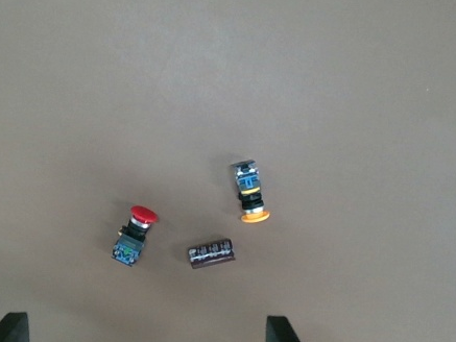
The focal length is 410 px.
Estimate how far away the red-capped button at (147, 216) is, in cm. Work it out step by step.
True size ≈ 3.8 cm
Endpoints: (131, 208), (156, 221)
Apparent size = √((156 - 131)² + (221 - 208)²) = 28 px
Depth = focal length · true size / apparent size = 410 · 3.8 / 28 = 55.6 cm
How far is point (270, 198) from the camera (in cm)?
56.2
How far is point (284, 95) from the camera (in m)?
0.540
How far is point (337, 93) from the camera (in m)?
0.536
